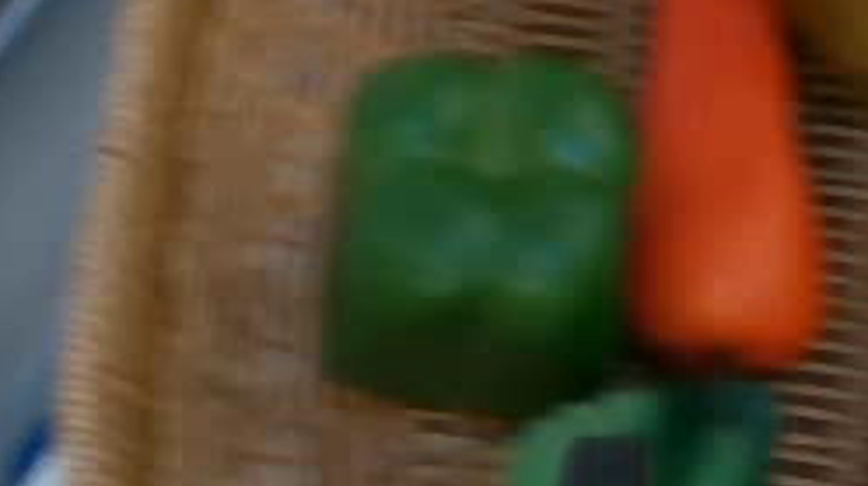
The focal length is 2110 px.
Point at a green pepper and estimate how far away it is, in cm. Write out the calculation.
Pixel: (477, 267)
Edges: (469, 405), (491, 60)
Size in the image = √((491 - 469)² + (405 - 60)²) = 346 px
Physical size ≈ 7.1 cm
Distance = focal length × physical size / size in the image = 2110 × 7.1 / 346 = 43.3 cm
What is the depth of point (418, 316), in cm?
40.1
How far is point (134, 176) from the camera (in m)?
0.426
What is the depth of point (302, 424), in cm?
44.7
